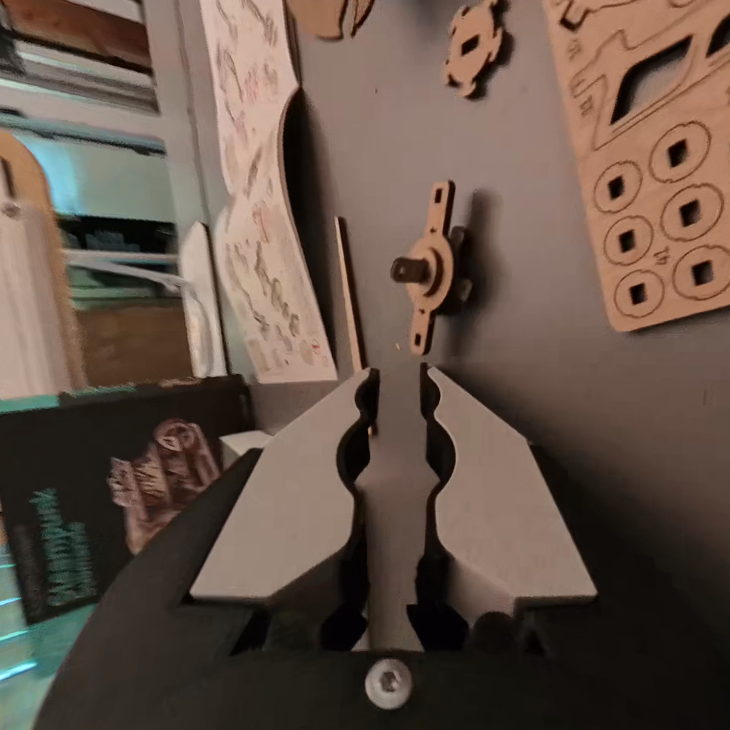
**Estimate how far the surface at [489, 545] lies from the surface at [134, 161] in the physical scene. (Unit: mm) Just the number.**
4704

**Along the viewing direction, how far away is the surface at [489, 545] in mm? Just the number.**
67

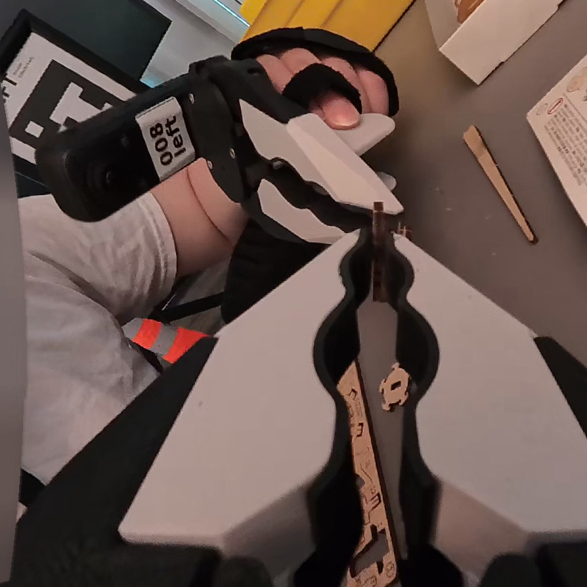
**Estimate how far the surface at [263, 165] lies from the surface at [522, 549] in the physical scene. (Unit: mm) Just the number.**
256

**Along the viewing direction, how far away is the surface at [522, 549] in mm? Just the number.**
60

